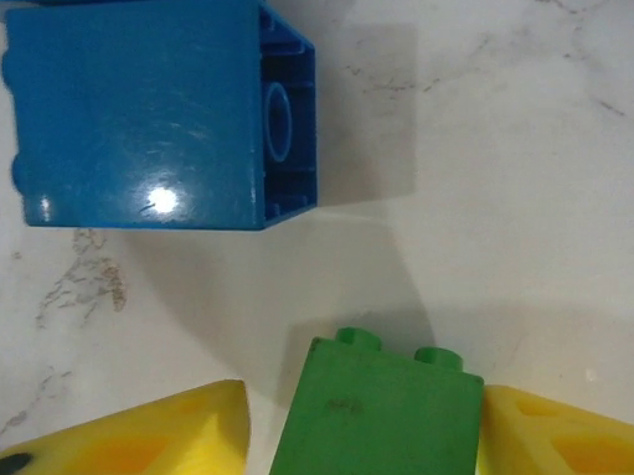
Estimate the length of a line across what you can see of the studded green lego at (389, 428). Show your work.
Physical size ≈ 3.3 cm
Edge pixels: (287, 418), (478, 437)
Size in the image = √((478 - 287)² + (437 - 418)²) = 192 px
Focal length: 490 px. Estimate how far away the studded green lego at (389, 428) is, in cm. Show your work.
Distance from the camera = focal length · physical size / size in the image = 490 · 3.3 / 192 = 8.4 cm
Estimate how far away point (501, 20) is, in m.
0.088
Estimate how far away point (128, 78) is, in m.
0.067
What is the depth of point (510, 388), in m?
0.087
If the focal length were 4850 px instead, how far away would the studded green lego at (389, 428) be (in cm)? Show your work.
Distance from the camera = focal length · physical size / size in the image = 4850 · 3.3 / 192 = 83.4 cm
